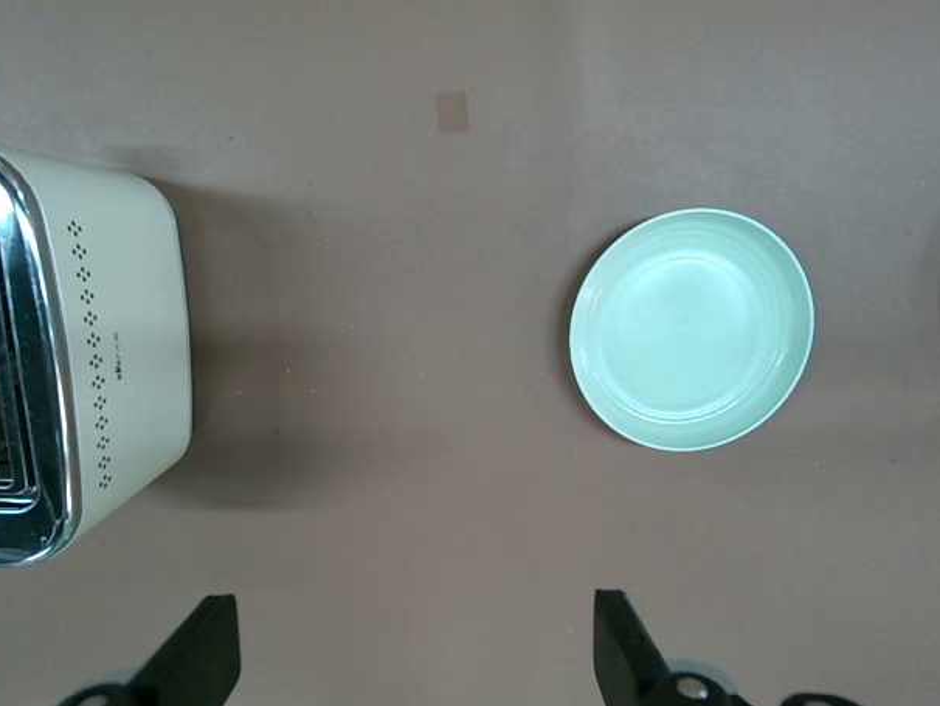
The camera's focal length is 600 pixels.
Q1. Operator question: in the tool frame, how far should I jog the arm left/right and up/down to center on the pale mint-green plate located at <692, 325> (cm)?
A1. right by 20.6 cm, then up by 7.7 cm

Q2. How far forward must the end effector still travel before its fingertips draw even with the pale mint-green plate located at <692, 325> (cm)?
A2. 34.5 cm

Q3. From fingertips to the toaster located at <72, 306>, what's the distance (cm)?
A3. 29.6 cm

